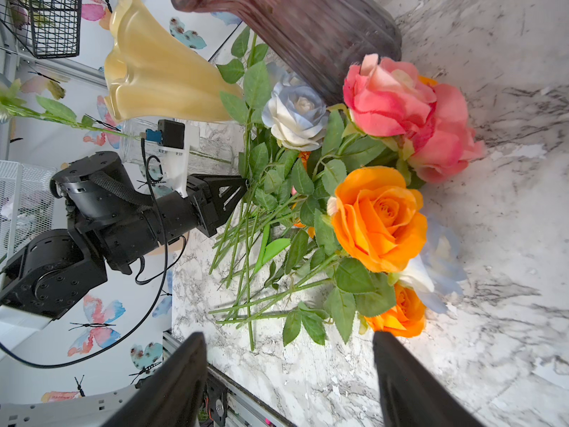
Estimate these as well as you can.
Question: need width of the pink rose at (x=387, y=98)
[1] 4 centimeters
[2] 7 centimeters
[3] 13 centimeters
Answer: [2] 7 centimeters

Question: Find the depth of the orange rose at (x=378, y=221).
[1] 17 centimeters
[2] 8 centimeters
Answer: [1] 17 centimeters

